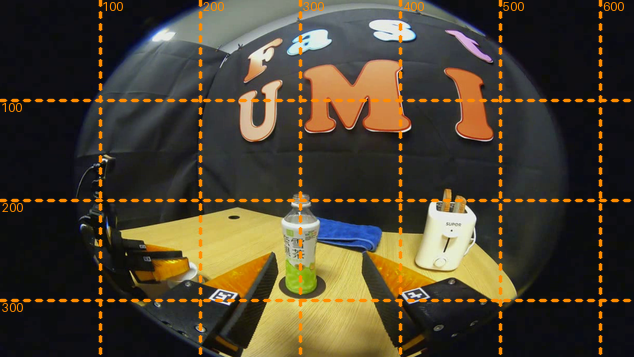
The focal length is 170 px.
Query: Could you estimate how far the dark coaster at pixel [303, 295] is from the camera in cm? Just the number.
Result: 24.0
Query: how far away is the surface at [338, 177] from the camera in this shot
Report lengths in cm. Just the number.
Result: 54.2
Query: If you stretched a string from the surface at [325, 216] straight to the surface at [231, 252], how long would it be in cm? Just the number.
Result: 34.7
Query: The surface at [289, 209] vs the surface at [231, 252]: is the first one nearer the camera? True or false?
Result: False
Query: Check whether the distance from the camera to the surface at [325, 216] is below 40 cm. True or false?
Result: False
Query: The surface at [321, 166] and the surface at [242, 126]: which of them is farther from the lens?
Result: surface at [242, 126]
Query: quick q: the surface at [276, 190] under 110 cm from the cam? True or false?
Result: True
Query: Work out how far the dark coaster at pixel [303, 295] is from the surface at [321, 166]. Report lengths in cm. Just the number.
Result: 43.6
